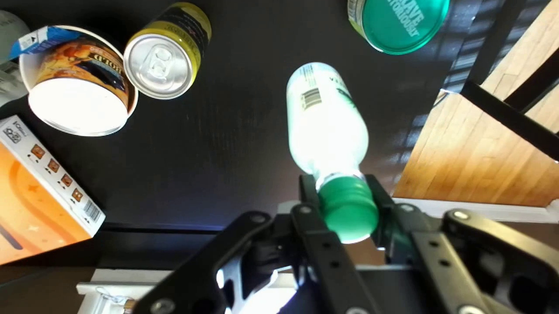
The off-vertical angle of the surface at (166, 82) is 84°.
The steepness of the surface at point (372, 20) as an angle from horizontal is 3°.
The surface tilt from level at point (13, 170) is 8°.
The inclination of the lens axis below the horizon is 54°.
